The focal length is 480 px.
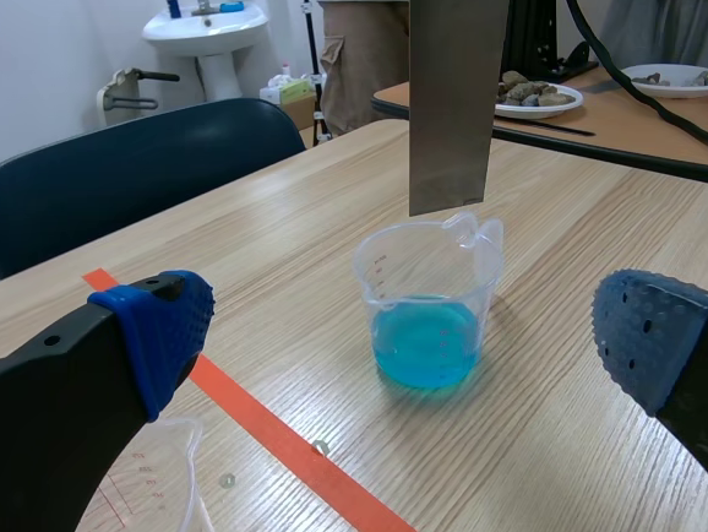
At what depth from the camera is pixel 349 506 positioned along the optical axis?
0.262 meters

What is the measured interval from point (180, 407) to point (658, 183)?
556 millimetres

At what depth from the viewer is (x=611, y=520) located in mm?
244

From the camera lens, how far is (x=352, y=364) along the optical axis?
1.153 feet

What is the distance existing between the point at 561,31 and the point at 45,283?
1.046 metres

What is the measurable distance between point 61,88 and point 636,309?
94.31 inches

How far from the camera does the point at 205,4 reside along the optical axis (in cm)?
230.7

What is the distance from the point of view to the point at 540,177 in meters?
0.586

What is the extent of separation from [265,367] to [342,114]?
972 millimetres

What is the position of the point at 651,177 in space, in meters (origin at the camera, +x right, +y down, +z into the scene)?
(0.353, -0.106, 0.562)

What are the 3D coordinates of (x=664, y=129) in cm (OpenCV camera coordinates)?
(44.3, -19.5, 67.4)

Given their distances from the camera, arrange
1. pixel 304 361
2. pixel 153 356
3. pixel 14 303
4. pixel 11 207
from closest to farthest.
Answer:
pixel 153 356
pixel 304 361
pixel 14 303
pixel 11 207

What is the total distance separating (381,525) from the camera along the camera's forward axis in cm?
25.2

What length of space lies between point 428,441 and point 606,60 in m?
0.843

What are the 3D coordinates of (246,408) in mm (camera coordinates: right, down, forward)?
(-72, 96, 324)

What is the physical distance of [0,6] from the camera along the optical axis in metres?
1.794

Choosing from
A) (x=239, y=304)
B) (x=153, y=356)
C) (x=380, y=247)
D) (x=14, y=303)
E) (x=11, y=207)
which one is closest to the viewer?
(x=153, y=356)

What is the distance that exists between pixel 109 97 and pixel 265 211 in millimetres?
1749

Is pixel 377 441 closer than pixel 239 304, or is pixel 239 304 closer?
pixel 377 441

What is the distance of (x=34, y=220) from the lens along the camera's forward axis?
55.8 cm

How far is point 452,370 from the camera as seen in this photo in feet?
1.033

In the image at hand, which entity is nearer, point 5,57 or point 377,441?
point 377,441

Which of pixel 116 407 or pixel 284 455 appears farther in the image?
pixel 284 455
